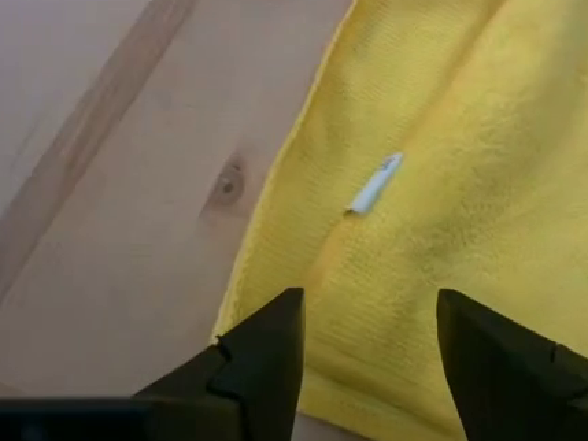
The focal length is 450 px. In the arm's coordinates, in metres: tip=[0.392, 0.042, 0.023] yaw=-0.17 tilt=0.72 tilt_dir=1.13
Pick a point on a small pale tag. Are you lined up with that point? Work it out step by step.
Small pale tag: at (374, 185)
Spot straight below the gripper: (361, 313)
Offset right in the image ≈ 0.005 m
Offset up in the image ≈ 0.037 m
Image right, in the arm's axes = (cos(yaw), sin(yaw)) = (cos(-0.17), sin(-0.17)) = (0.986, -0.169)
Image up, in the arm's axes = (-sin(yaw), cos(yaw)) = (0.169, 0.986)
Move = offset right × image right + offset up × image up = 0.005 × (0.986, -0.169) + 0.037 × (0.169, 0.986) = (0.011, 0.036) m
Target = tip + move = (0.392, 0.042) + (0.011, 0.036) = (0.403, 0.078) m
Distance to move = √(0.011² + 0.036²) = 0.038 m
Lined up (within 0.02 m)? 0.038 ≥ 0.02, so no
